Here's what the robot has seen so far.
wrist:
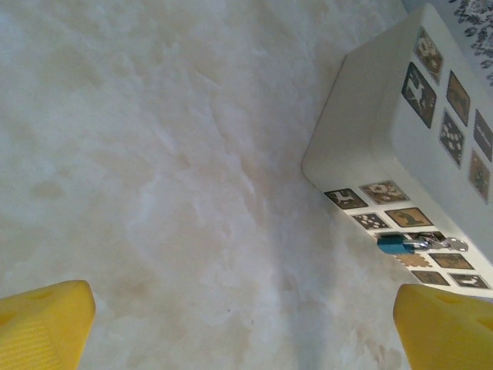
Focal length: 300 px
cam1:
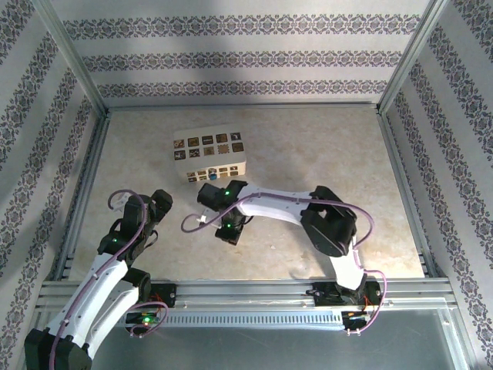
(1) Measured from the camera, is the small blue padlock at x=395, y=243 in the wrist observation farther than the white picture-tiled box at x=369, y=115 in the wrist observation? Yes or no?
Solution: yes
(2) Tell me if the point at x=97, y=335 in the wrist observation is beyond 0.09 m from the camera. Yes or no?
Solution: yes
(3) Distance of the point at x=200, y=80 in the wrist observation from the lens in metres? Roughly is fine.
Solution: 0.22 m
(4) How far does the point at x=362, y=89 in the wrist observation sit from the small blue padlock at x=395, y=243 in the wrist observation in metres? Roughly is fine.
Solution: 0.14 m
